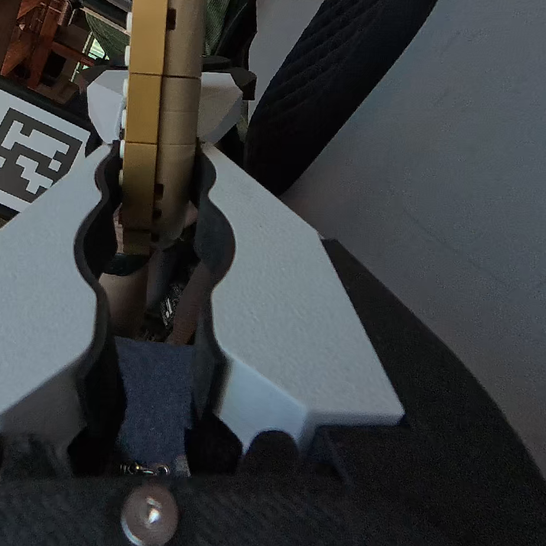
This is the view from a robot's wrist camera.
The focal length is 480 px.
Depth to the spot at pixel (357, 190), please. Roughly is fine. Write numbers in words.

twenty-four centimetres

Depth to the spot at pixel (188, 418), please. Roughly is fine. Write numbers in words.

twenty-five centimetres

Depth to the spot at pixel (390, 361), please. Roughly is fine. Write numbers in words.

eight centimetres

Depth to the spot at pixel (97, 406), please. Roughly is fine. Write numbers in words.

eight centimetres

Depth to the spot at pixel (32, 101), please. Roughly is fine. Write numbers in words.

seventy-eight centimetres

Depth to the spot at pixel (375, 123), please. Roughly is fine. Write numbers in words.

twenty-five centimetres

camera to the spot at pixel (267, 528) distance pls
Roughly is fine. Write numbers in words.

six centimetres

